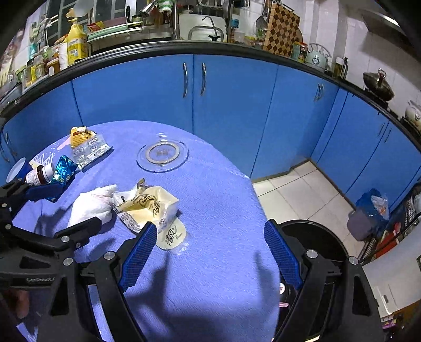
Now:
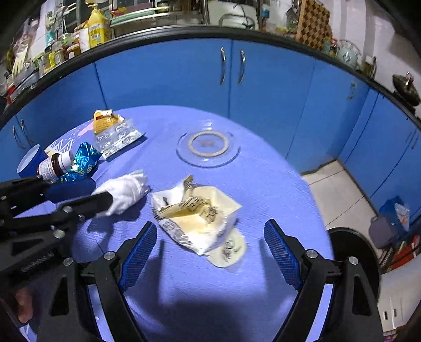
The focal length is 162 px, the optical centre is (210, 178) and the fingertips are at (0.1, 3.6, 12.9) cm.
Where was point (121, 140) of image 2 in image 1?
[93, 153]
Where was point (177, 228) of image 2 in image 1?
[131, 218]
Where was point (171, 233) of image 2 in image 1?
[126, 222]
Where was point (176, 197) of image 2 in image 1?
[132, 196]
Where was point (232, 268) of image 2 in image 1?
[175, 251]
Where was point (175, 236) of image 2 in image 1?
[129, 224]
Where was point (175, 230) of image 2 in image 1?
[129, 220]
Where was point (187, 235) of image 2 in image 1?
[139, 224]
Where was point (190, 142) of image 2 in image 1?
[148, 152]
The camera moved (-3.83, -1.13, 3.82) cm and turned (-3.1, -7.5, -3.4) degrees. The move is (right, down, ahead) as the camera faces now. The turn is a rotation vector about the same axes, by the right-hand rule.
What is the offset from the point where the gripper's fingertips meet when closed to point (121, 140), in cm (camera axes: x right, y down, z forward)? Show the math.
In image 1: (93, 153)
Lens distortion: too large to triangulate
Depth ≈ 22.3 cm
Right of the camera ≈ -14.0 cm
Down from the camera ≈ -6.0 cm
Offset = (right, down, depth) - fingertips = (-14.0, -6.0, 22.3) - (0.1, 3.6, 12.9) = (-14.1, -9.6, 9.4) cm
Is that point where the fingertips would close? no
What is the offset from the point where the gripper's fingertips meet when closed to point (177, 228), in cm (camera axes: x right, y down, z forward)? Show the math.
In image 1: (131, 218)
Lens distortion: too large to triangulate
Depth ≈ 12.9 cm
Right of the camera = (x - centre x) × depth / focal length = (177 - 210) × 12.9 / 162 = -2.6 cm
Down from the camera = (y - centre y) × depth / focal length = (228 - 178) × 12.9 / 162 = 4.0 cm
Offset = (right, down, depth) - fingertips = (-2.6, 4.0, 12.9) - (0.1, 3.6, 12.9) = (-2.7, 0.4, 0.0) cm
Is that point where the fingertips would close? maybe
